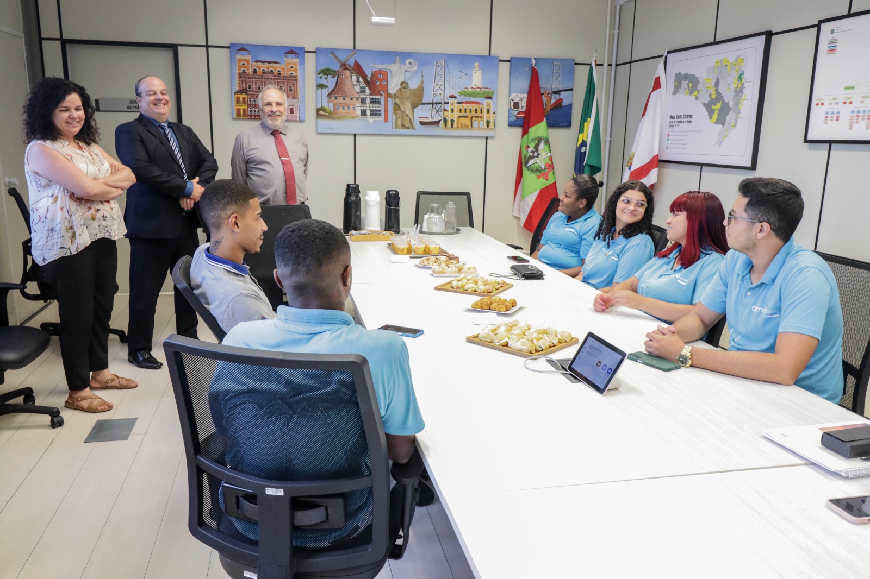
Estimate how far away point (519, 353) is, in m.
2.133
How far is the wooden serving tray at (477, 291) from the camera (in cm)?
290.2
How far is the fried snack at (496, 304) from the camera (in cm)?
258.0
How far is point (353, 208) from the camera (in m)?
4.770
